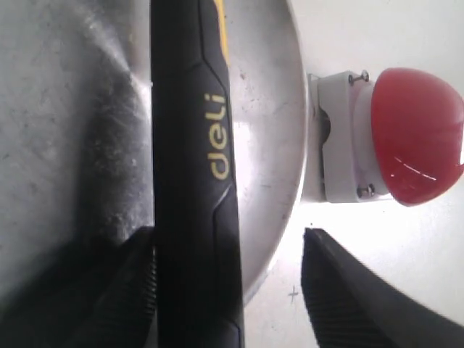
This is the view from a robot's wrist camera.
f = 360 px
Input: If a tool sweeps the handle leftward in the camera image, does the handle get closer to the red button @ column 417, row 110?
Output: no
Input: For 'the gripper does not have the red button @ column 417, row 110 on its ___ side' to be inaccurate in the camera view, which word goes in the blank, left or right?
Output: right
Input: With equal real widths, which would appear narrower in the image: the red button @ column 417, row 110 or the handle?
Output: the red button
Input: If the red button @ column 417, row 110 and the handle swapped places, would the red button @ column 417, row 110 look smaller to the camera afterward?
Output: no
